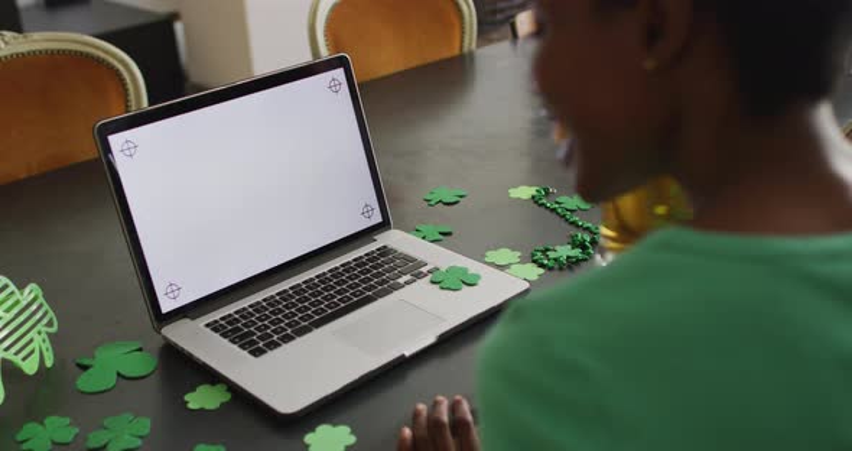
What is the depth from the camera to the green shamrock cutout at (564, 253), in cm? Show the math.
Edge pixels: (545, 254), (588, 255)
Physical size across the line of sight: about 5.5 cm
Apparent size = sqrt((588 - 545)^2 + (255 - 254)^2) = 43 px
Focal length: about 900 px
Depth = focal length * physical size / apparent size = 900 * 5.5 / 43 = 115.1 cm
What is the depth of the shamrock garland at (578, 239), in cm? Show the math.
Edge pixels: (550, 187), (550, 270)
Physical size across the line of sight: about 11.0 cm
Apparent size = 270 - 187 = 83 px
Depth = focal length * physical size / apparent size = 900 * 11.0 / 83 = 119.3 cm
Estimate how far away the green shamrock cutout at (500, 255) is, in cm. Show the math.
Edge pixels: (484, 256), (521, 256)
Physical size across the line of sight: about 4.9 cm
Apparent size = 521 - 484 = 37 px
Depth = focal length * physical size / apparent size = 900 * 4.9 / 37 = 119.2 cm
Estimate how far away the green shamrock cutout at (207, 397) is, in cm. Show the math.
Edge pixels: (183, 398), (231, 396)
Physical size across the line of sight: about 5.0 cm
Apparent size = sqrt((231 - 183)^2 + (398 - 396)^2) = 48 px
Depth = focal length * physical size / apparent size = 900 * 5.0 / 48 = 93.8 cm
